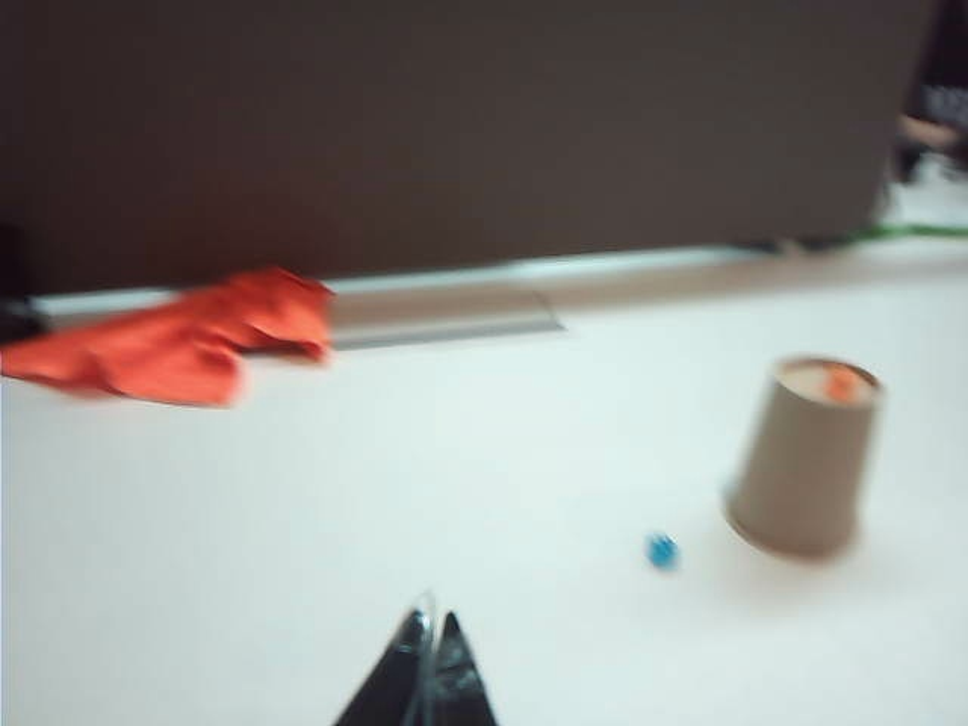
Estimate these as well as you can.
end effector lateral offset to the paper cup: right 6.2 inches
the paper cup along-axis offset from the jaw tips: 8.3 inches
